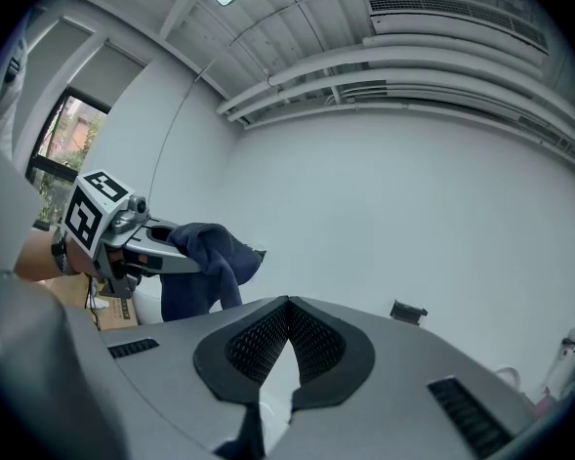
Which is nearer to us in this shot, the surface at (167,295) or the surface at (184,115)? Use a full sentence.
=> Of the surface at (167,295) and the surface at (184,115), the one in front from the camera's view is the surface at (167,295).
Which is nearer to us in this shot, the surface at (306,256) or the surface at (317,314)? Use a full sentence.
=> Of the surface at (306,256) and the surface at (317,314), the one in front from the camera's view is the surface at (317,314).
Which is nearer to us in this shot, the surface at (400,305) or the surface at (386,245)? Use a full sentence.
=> Of the surface at (400,305) and the surface at (386,245), the one in front from the camera's view is the surface at (400,305).
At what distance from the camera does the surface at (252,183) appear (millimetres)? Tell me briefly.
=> The surface at (252,183) is at a depth of 1438mm.
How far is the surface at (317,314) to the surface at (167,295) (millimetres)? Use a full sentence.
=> The distance separating the surface at (317,314) and the surface at (167,295) is roughly 215mm.
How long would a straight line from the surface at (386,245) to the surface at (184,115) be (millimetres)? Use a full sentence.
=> The estimated distance from the surface at (184,115) to the surface at (386,245) is 2234mm.
